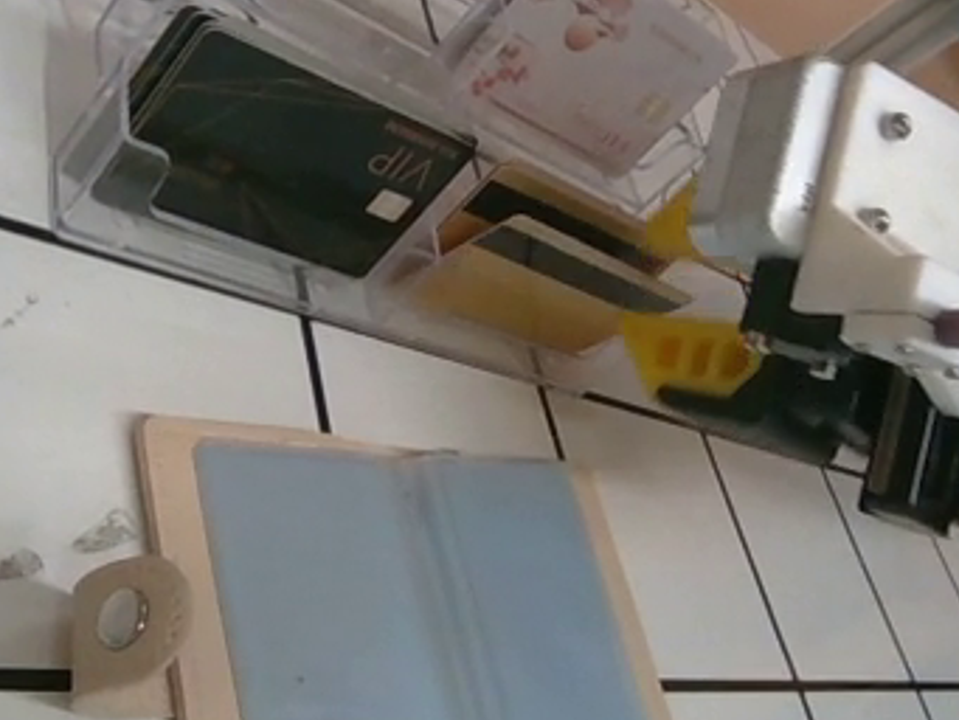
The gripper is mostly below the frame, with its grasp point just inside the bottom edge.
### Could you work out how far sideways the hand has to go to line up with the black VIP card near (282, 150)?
It's 0.035 m to the left.

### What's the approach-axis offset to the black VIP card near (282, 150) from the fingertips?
0.188 m forward.

